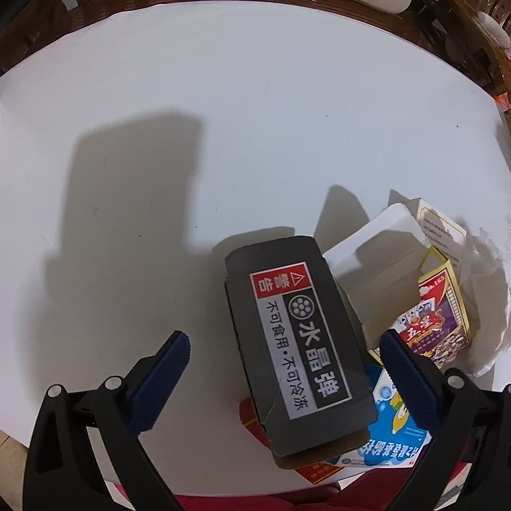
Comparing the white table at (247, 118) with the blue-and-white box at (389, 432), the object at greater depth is the white table.
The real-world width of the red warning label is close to 1.1 inches.
